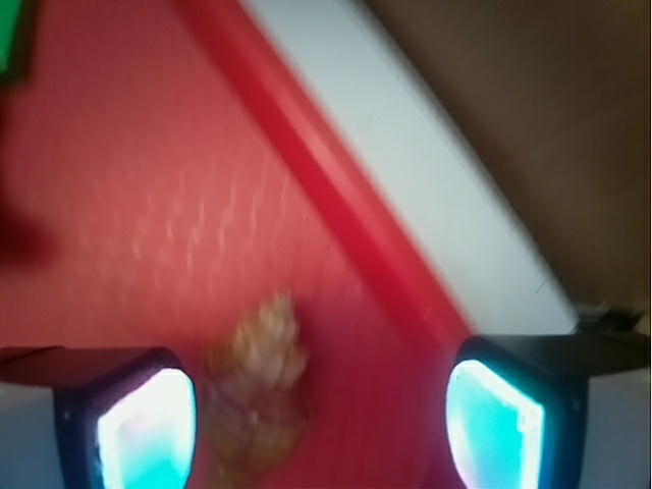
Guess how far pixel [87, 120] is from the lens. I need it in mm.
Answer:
101
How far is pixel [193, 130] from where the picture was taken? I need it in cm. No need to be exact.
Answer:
11
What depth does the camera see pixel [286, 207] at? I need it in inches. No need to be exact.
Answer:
4
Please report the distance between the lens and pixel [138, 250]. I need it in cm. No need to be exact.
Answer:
10
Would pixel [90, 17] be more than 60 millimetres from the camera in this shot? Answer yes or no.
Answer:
Yes.
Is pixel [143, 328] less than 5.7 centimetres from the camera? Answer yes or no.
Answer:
No.
